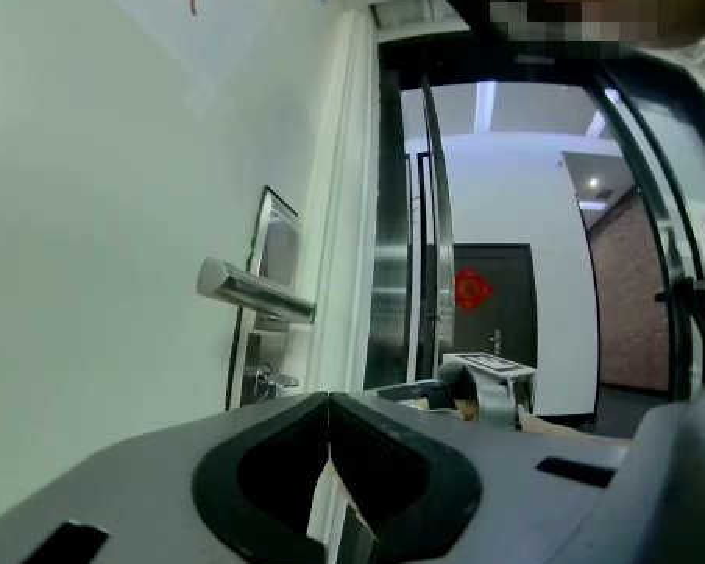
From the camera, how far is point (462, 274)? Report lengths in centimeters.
Around 421.5 centimeters
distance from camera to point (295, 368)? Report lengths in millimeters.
Around 266 millimeters
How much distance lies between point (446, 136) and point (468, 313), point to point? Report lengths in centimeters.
Around 330.8 centimeters
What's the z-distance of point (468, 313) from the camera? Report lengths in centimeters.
Around 421.0 centimeters
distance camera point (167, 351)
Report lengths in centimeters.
Around 13.1 centimeters
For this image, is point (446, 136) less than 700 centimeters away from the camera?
Yes
